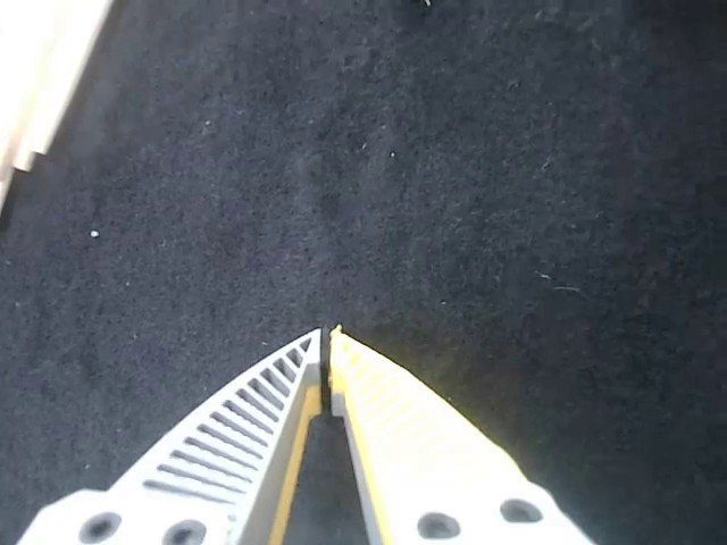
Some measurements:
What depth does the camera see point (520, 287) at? 13cm
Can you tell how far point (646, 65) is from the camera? 13cm
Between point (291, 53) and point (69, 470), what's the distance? 13cm
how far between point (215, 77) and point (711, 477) 17cm
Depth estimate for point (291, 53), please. 15cm
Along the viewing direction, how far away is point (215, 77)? 15cm
